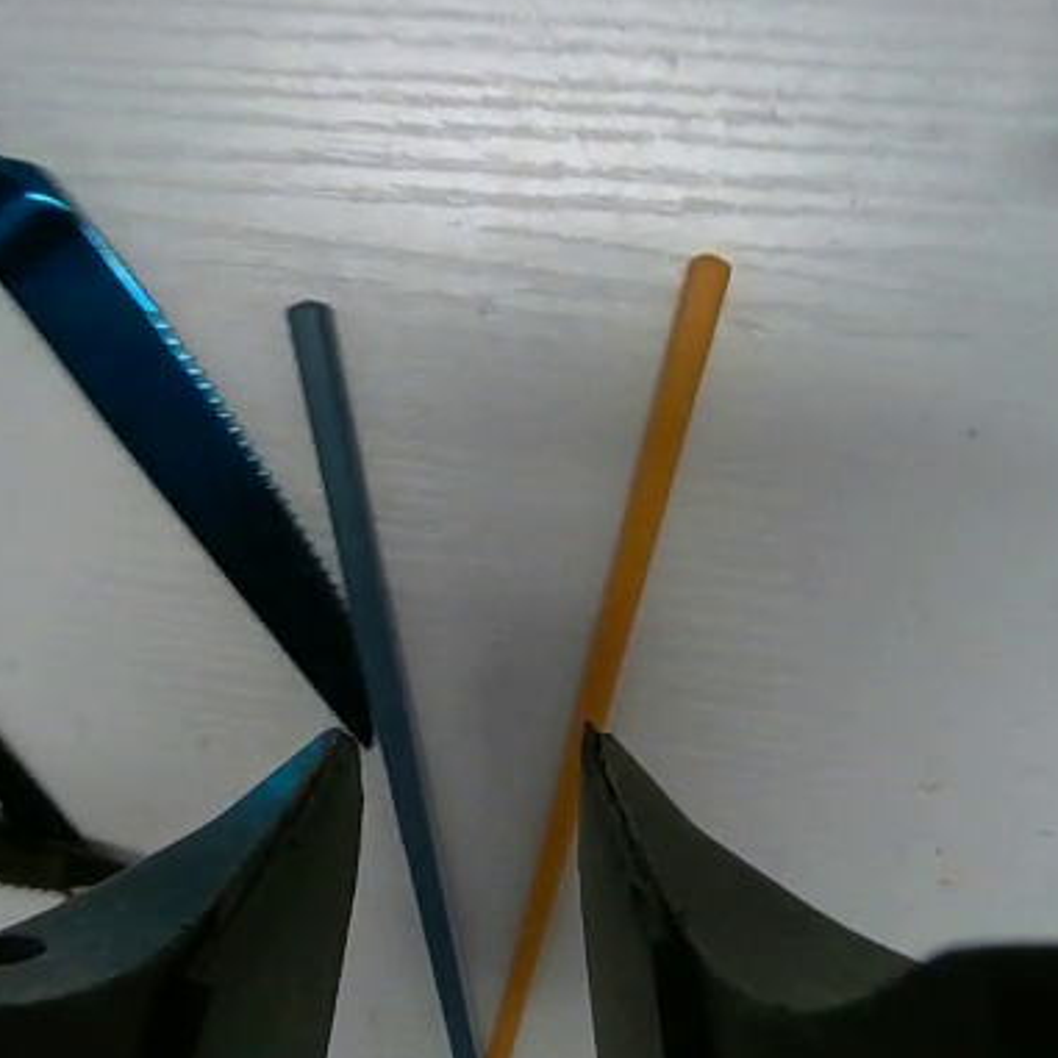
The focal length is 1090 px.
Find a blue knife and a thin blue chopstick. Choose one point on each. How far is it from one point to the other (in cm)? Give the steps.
Blue knife: pixel (9, 212), depth ~ 18.5 cm
Thin blue chopstick: pixel (312, 323), depth ~ 18.8 cm
Gap across the image ~ 5.5 cm
Depth gap = 18.8 - 18.5 = 0.3 cm
Distance = sqrt(gap across the image**2 + depth gap**2) = sqrt(5.5**2 + 0.3**2) = 5.5 cm
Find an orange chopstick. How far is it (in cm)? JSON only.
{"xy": [709, 276], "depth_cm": 18.5}
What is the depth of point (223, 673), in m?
0.21
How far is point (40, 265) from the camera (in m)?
0.19
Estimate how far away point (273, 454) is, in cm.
19.8
